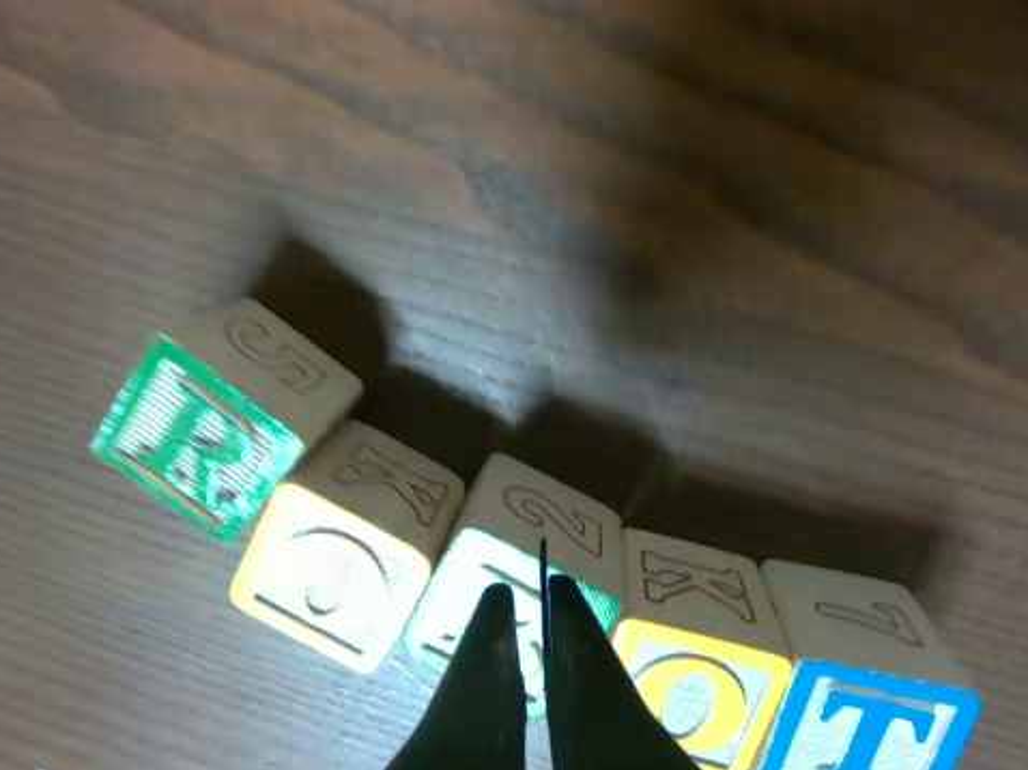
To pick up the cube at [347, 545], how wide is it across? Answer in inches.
1.2
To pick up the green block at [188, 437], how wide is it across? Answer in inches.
1.2
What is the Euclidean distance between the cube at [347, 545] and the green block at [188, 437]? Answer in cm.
3.2
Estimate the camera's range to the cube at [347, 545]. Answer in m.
0.119
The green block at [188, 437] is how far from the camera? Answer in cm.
11.5
